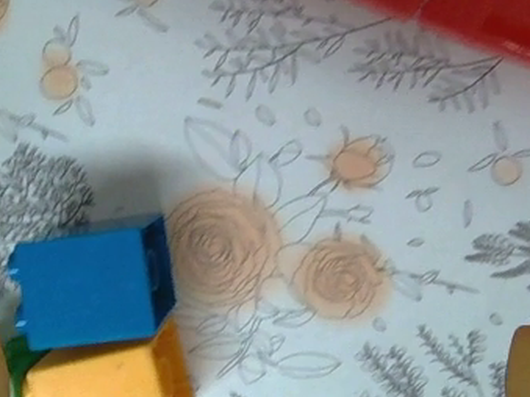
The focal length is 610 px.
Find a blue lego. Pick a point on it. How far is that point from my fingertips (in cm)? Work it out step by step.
Where the fingertips would meet: pixel (257, 360), depth ≈ 9.3 cm
Blue lego: pixel (97, 285), depth ≈ 17.6 cm
Forward = object depth − fingertip depth = 17.6 − 9.3 = 8.3 cm
Right of the fingertips ≈ -4.5 cm
Down from the fingertips ≈ 1.0 cm
Total distance = √(forward² + right² + down²) = √(8.3² + (-4.5)² + 1.0²) = 9.5 cm
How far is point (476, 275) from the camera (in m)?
0.20
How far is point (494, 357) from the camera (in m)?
0.20
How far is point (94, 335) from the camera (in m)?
0.18
